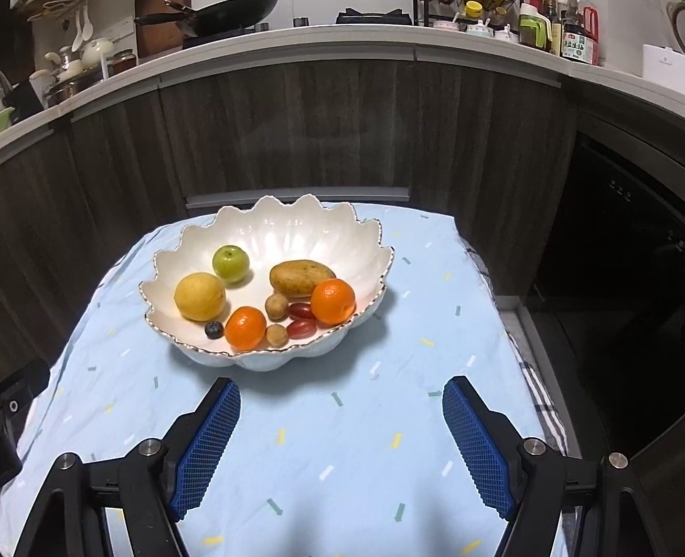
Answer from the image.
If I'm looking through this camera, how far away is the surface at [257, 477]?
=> around 21.7 cm
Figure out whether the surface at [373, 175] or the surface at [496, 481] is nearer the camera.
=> the surface at [496, 481]
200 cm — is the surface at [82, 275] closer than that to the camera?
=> yes
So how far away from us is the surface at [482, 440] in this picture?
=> around 7.6 cm
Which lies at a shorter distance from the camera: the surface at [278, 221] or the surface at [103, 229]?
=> the surface at [278, 221]
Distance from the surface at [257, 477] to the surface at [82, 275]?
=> around 94.0 cm
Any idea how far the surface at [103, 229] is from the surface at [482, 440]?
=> around 112.6 cm
